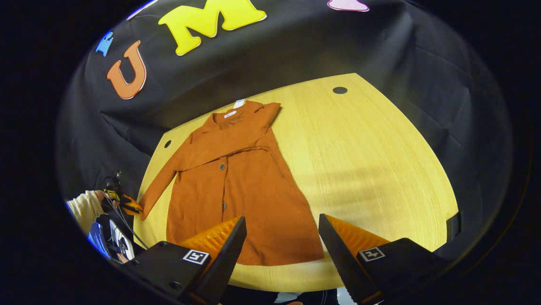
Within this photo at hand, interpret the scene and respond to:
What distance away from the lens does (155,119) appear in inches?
26.61

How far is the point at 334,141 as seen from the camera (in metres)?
0.356

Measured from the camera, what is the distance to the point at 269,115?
1.565ft

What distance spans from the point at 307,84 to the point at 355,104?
0.259 m

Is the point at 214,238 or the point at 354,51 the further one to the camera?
the point at 354,51

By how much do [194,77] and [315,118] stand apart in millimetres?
503

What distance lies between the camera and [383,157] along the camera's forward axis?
0.913 feet

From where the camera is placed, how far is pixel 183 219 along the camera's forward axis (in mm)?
342

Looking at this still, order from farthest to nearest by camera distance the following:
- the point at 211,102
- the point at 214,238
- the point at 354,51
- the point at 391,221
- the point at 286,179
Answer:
the point at 211,102 → the point at 354,51 → the point at 286,179 → the point at 391,221 → the point at 214,238

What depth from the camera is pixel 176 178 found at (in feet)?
1.522

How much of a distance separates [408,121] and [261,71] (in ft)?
1.827

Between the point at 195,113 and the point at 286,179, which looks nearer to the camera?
the point at 286,179

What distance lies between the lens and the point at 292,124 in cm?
45.1

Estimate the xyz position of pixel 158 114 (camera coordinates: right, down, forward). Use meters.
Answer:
(-0.611, -0.226, 0.649)

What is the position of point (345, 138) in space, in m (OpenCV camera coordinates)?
(0.187, -0.039, 0.350)

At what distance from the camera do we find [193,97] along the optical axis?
60.0 centimetres

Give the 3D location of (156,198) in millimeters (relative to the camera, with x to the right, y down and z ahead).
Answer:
(-451, 200, 454)

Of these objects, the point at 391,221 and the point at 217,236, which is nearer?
the point at 217,236

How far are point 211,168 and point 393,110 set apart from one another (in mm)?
592

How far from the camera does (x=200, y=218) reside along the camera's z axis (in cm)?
32.7

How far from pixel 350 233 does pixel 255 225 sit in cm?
23.2

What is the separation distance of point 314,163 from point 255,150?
6.35 inches

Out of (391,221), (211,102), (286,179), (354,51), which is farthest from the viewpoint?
(211,102)
